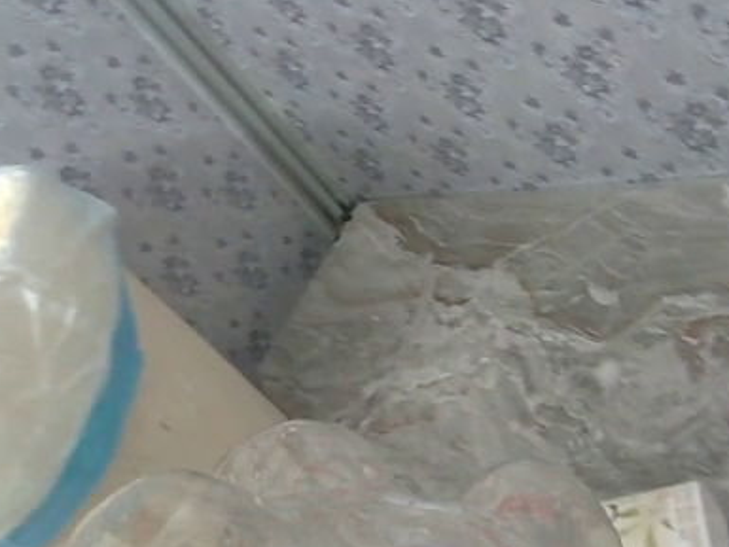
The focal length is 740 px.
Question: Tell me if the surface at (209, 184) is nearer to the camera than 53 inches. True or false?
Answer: True.

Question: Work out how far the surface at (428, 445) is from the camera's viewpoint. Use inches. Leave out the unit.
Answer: 21.3

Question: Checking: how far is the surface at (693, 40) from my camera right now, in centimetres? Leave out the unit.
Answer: 48.6

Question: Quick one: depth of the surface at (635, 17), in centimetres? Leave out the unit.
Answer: 49.5

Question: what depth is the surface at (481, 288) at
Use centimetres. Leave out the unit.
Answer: 61.9

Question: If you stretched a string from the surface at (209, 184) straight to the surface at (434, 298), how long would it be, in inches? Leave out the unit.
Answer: 11.2

